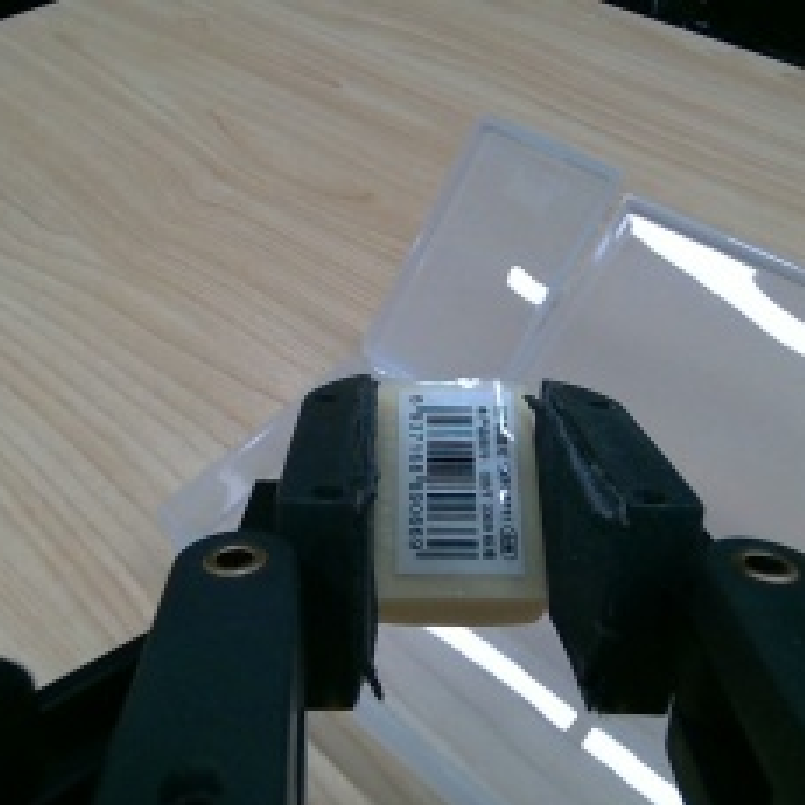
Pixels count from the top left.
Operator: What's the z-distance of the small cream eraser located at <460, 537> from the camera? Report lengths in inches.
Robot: The small cream eraser located at <460, 537> appears at a camera distance of 3.7 in.
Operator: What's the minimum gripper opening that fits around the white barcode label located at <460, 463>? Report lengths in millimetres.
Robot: A gripper closing on the white barcode label located at <460, 463> needs an opening of about 15 mm.
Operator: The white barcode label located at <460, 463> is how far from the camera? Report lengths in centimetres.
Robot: The camera sees the white barcode label located at <460, 463> at a depth of 10.1 cm.
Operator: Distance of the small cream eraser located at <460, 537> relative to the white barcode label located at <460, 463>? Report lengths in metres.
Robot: Measured in 3D, the distance from the white barcode label located at <460, 463> to the small cream eraser located at <460, 537> is 0.011 m.
